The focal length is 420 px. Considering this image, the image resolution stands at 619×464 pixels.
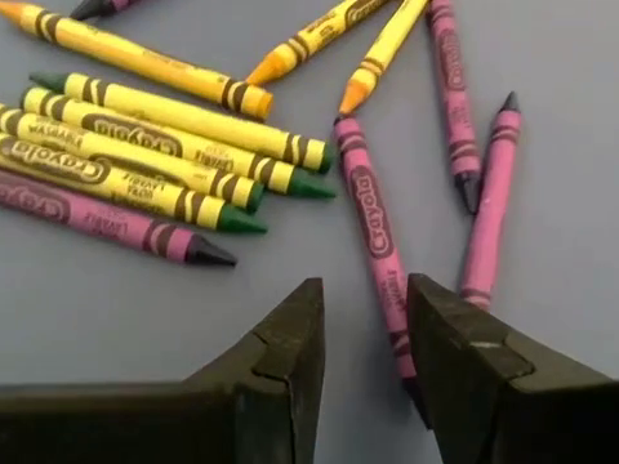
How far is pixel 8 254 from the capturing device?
0.358 ft

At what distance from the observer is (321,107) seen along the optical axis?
0.460 feet

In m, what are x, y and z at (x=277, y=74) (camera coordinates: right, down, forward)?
(-0.010, -0.052, 0.139)

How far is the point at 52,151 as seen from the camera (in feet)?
0.379

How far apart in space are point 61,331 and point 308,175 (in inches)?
2.96

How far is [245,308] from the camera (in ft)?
0.366

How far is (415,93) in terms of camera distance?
148 mm

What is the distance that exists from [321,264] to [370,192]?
0.084 feet

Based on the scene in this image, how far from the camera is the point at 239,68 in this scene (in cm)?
14.2

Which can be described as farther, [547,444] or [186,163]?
[186,163]

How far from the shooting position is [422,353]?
0.297ft

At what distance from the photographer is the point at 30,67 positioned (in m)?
0.132

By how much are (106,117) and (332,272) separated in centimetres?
7.7

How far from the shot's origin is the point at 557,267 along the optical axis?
12.8 centimetres

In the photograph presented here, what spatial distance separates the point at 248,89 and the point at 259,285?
0.060 meters

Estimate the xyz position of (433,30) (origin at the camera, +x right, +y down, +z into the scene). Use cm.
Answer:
(4.7, -7.6, 15.7)

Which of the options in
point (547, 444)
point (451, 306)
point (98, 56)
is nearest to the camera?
point (547, 444)

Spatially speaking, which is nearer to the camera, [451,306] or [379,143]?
[451,306]

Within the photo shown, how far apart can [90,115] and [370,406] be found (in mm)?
110

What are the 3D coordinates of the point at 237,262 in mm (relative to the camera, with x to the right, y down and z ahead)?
(-19, 8, 116)

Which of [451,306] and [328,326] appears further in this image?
[328,326]

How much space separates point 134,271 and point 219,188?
0.102 ft

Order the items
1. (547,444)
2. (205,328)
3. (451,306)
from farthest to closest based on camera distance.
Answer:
(205,328) > (451,306) > (547,444)
